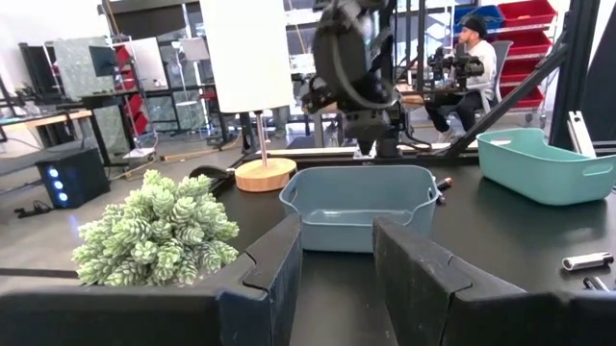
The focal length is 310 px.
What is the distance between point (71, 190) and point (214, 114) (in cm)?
191.2

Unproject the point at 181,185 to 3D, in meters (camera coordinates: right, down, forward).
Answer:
(-0.131, 0.009, 0.315)

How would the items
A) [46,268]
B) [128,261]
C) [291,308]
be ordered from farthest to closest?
1. [46,268]
2. [128,261]
3. [291,308]

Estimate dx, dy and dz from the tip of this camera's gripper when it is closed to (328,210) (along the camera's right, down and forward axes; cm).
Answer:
(1.9, 3.7, 39.0)

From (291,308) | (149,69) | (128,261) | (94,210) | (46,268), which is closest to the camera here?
(291,308)

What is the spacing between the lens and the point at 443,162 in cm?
64.3

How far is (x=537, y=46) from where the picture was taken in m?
2.70

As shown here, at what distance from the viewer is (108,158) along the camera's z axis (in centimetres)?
332.0

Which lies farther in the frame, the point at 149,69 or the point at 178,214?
the point at 149,69

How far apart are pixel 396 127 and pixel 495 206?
299mm

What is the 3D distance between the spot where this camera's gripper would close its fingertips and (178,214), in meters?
0.22

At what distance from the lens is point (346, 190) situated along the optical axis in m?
0.49

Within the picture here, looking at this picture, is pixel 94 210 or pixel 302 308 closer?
pixel 302 308

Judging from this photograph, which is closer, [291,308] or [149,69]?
[291,308]

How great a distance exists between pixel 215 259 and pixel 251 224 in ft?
0.66

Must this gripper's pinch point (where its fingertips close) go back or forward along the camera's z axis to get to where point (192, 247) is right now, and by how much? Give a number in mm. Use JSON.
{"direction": "forward", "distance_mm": 187}

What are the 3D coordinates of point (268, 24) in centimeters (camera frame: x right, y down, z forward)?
(-7.8, -27.6, 56.4)

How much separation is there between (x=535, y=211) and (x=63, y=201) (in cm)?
314.0

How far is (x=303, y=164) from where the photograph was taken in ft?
2.43

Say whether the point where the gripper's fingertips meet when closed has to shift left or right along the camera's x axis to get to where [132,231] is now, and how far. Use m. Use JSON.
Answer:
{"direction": "left", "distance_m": 0.159}

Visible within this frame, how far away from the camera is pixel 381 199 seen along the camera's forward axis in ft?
1.57

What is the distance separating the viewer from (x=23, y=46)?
3.15 m

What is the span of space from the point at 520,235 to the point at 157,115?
13.328 feet

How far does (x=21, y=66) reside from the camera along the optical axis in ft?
10.58

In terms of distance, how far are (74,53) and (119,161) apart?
113.4 centimetres

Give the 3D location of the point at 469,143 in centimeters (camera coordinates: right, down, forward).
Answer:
(32.0, -6.6, 62.7)

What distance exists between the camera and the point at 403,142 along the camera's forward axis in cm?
73.5
